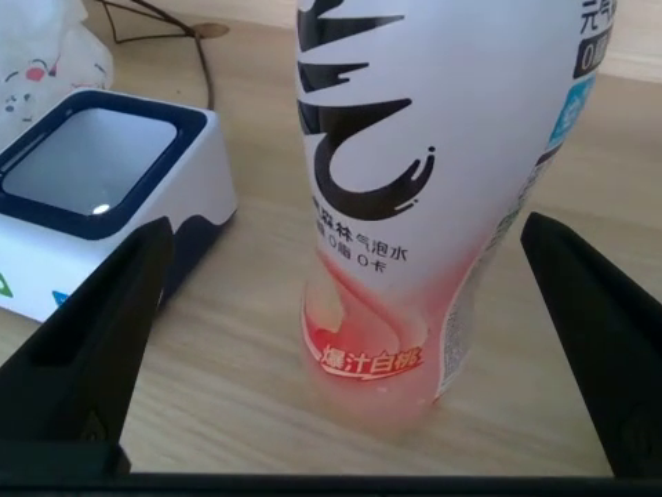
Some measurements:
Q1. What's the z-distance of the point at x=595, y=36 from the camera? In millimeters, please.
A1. 80 mm

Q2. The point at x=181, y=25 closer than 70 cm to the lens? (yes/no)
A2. yes

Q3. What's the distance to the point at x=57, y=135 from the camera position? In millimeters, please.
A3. 224 mm

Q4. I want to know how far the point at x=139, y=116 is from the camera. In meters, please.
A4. 0.231 m

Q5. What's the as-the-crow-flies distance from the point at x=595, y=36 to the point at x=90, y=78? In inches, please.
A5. 14.2 in

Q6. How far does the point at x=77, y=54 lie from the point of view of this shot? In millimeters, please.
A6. 328 mm

